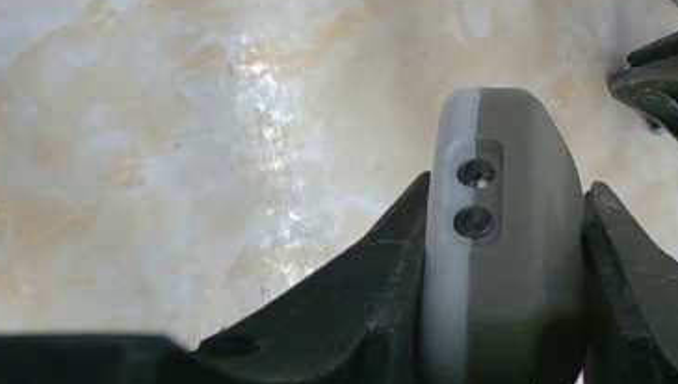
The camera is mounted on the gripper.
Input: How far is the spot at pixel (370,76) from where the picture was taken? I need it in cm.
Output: 30.0 cm
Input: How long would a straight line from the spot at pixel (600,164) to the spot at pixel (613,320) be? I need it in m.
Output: 0.293 m
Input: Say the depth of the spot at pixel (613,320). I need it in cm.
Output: 8.5 cm
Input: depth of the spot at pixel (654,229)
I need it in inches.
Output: 15.1 in
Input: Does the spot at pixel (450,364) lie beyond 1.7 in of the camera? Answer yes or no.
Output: Yes
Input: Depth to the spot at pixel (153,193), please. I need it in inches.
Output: 10.6 in
